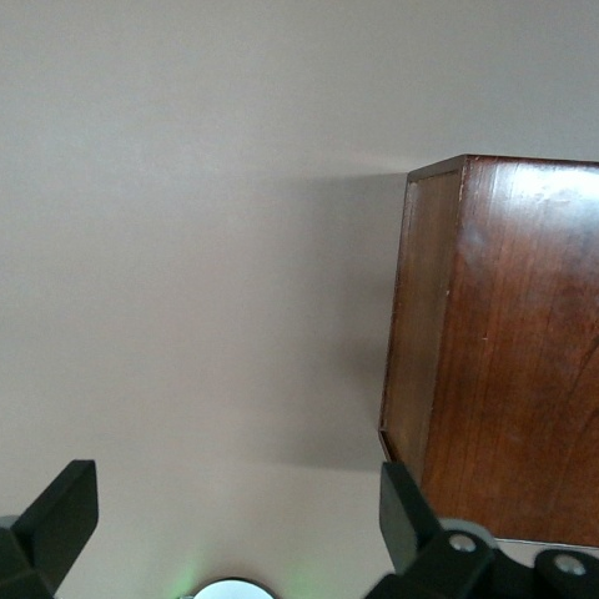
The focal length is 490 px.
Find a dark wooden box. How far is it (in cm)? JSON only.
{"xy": [523, 408], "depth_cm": 42.2}
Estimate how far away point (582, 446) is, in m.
0.425
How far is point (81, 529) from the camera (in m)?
0.137
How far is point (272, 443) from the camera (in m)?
0.672
